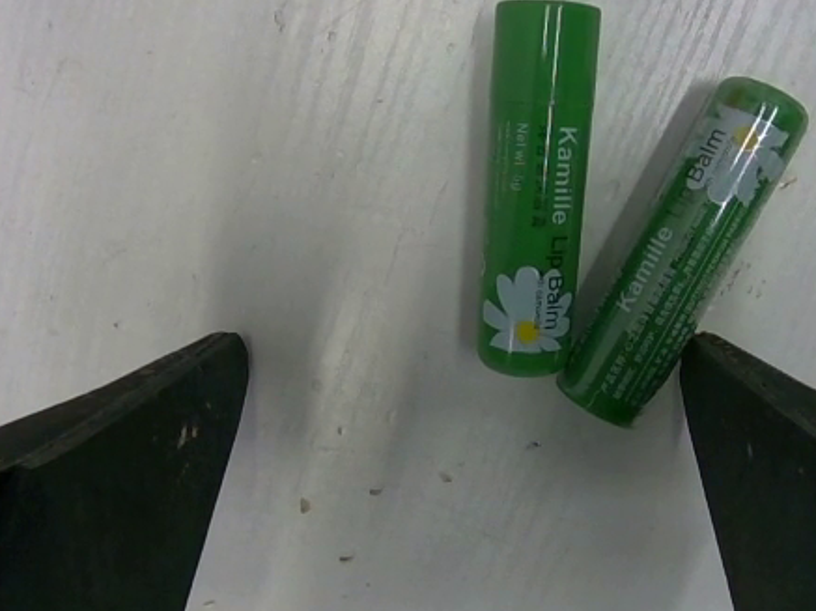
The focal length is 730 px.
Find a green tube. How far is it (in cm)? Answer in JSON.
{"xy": [751, 126], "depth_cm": 12.9}
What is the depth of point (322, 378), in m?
0.15
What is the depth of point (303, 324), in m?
0.15
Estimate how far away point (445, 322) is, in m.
0.15
